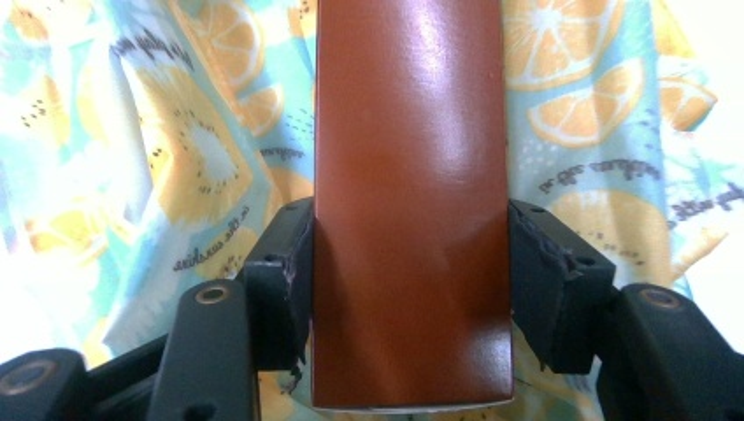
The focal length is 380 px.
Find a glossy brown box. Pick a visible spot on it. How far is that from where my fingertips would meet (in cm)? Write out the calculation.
Where the fingertips would meet: pixel (401, 232), depth: about 11.2 cm
Glossy brown box: pixel (411, 332), depth: about 8.7 cm
Ahead = object depth - fingertip depth = 8.7 - 11.2 = -2.5 cm
Right of the fingertips: about 0.0 cm
Down from the fingertips: about 2.1 cm
Total distance = sqrt(ahead^2 + right^2 + down^2) = sqrt((-2.5)^2 + 0.0^2 + 2.1^2) = 3.3 cm
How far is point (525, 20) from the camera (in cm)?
13.3
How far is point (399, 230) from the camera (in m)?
0.091
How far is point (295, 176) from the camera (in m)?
0.165
